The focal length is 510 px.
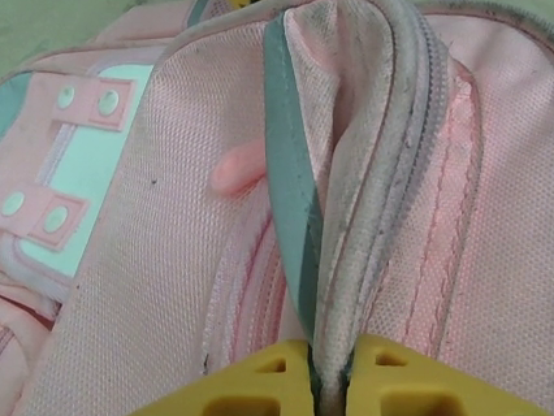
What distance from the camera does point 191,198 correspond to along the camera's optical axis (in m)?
0.17

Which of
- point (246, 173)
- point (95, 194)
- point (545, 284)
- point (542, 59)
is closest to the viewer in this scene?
point (545, 284)

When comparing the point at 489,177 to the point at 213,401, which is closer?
the point at 213,401

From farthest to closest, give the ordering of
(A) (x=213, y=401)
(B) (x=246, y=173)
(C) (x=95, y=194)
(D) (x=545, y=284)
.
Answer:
1. (C) (x=95, y=194)
2. (B) (x=246, y=173)
3. (D) (x=545, y=284)
4. (A) (x=213, y=401)

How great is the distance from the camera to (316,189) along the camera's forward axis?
10.4cm

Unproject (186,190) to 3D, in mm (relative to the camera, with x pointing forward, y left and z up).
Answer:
(176, 30, 6)

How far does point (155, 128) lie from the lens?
0.610 feet

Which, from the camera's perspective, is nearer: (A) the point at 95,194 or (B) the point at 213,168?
(B) the point at 213,168

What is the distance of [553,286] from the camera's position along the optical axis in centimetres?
10.1

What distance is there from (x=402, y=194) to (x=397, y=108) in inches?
0.63

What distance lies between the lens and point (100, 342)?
0.17 meters

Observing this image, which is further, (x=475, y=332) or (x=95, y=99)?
(x=95, y=99)

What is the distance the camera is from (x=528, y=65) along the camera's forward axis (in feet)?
0.41

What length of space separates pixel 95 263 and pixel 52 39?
314 mm

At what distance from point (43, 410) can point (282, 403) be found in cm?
12.7

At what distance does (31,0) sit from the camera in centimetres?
46.1

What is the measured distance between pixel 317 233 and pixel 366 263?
0.02 metres

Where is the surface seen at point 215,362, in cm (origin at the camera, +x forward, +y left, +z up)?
(14.6, 1.7, -4.3)

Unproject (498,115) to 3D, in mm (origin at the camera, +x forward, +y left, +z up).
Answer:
(119, -55, 23)

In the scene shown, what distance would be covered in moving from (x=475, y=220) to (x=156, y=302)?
102mm

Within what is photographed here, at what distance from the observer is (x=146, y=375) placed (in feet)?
0.52

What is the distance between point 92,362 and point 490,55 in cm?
15.1

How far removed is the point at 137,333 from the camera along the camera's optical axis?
0.545 feet
